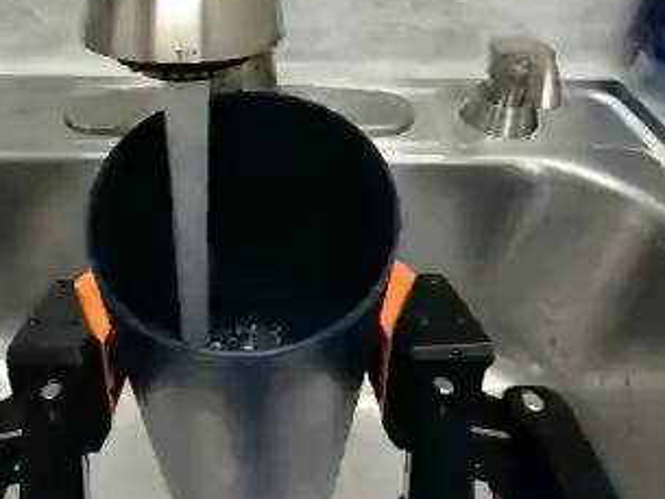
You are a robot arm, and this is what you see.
[request] Which lies at the greater depth: the point at (97, 463) or the cup located at (258, 423)? Reply in plain English.
[reply] Depth comparison of the point at (97, 463) and the cup located at (258, 423): the farther is the point at (97, 463).
[request] Can you tell me which is farther away, the point at (144, 378) or the point at (280, 75)? Reply in plain English.
[reply] Out of the point at (144, 378) and the point at (280, 75), the one further from the camera is the point at (280, 75).
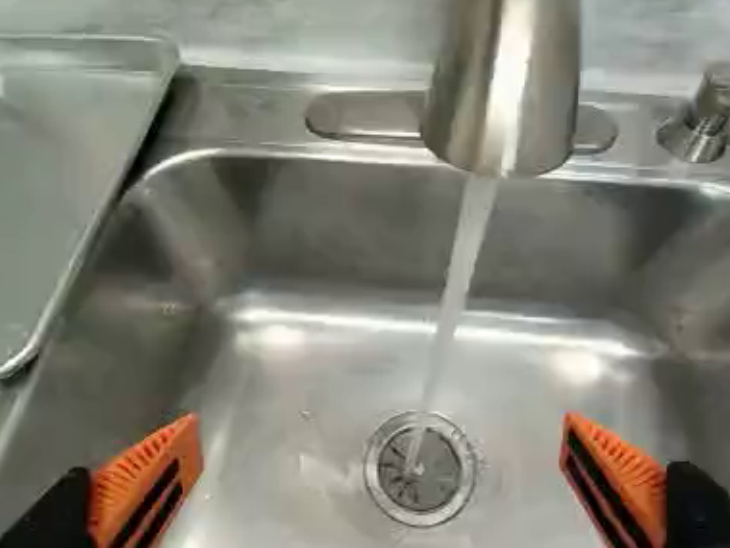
[request] Which lies at the greater depth: the point at (70, 160) or the point at (317, 458)? Reply in plain English.
[reply] Depth comparison of the point at (70, 160) and the point at (317, 458): the farther is the point at (317, 458).
[request] Can you tell me which is farther away, the drain located at (423, 472) or the point at (106, 439)? Reply in plain English.
[reply] Out of the drain located at (423, 472) and the point at (106, 439), the one further from the camera is the drain located at (423, 472).
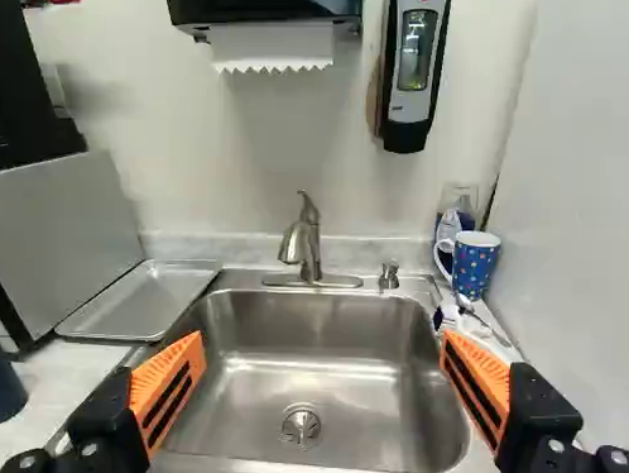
[request] Which lies at the greater depth: the steel sink located at (227, 391) or the microwave located at (51, 239)? Reply in plain English.
[reply] Depth comparison of the steel sink located at (227, 391) and the microwave located at (51, 239): the farther is the steel sink.
[request] Can you tell me which is farther away, the soap dispenser located at (414, 56) or the shallow metal tray located at (145, 301)? Reply in plain English.
[reply] Out of the soap dispenser located at (414, 56) and the shallow metal tray located at (145, 301), the one further from the camera is the shallow metal tray.
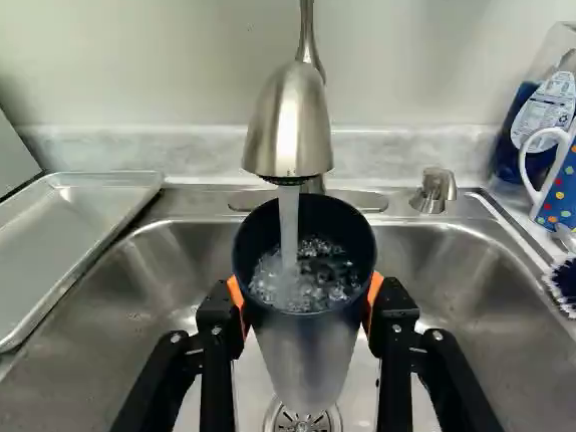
[request] Which lies at the greater depth: the point at (488, 213) or the cup located at (310, 346)? Reply in plain English.
[reply] Depth comparison of the point at (488, 213) and the cup located at (310, 346): the farther is the point at (488, 213).
[request] Can you tell me which is farther away, the metal tray located at (60, 242) or the faucet located at (289, 126)? Reply in plain English.
[reply] Out of the metal tray located at (60, 242) and the faucet located at (289, 126), the one further from the camera is the metal tray.
